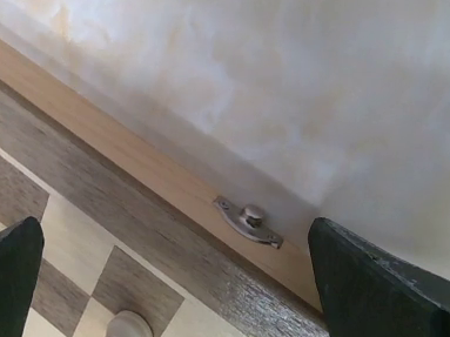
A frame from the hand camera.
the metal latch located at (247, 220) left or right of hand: Right
